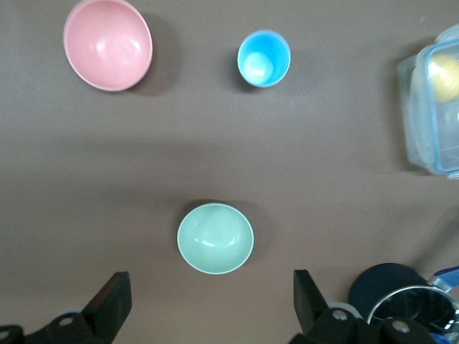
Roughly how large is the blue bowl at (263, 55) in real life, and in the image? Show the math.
Actual size ≈ 8.5 cm
Opposite edges: (264, 30), (264, 87)
Apparent size = 87 - 30 = 57 px
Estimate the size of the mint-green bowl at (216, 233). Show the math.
Actual size ≈ 13.9 cm
Opposite edges: (177, 238), (253, 238)
Apparent size = 253 - 177 = 76 px
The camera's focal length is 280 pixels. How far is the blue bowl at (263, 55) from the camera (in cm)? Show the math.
Distance = focal length · actual size / apparent size = 280 · 8.5 / 57 = 41.8 cm
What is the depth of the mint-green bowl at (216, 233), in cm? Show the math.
Distance = focal length · actual size / apparent size = 280 · 13.9 / 76 = 51.2 cm
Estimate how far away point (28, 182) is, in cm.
52.5
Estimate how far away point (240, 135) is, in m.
0.503
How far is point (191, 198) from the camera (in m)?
0.530
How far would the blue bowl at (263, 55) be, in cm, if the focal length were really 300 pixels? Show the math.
Distance = focal length · actual size / apparent size = 300 · 8.5 / 57 = 44.7 cm
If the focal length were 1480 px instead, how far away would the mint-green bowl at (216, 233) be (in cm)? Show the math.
Distance = focal length · actual size / apparent size = 1480 · 13.9 / 76 = 270.7 cm
